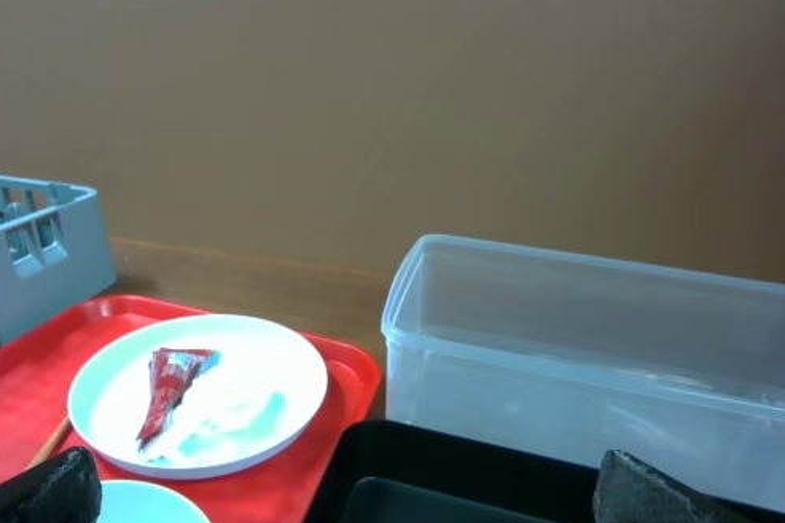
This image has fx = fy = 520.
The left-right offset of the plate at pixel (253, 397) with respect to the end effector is 7.2 centimeters to the left.
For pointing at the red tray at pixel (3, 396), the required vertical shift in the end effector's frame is down.
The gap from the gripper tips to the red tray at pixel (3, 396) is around 38.9 centimeters.
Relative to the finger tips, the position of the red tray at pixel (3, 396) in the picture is higher.
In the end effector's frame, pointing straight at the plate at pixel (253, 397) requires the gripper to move down.
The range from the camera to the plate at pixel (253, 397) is 39.2 centimeters.
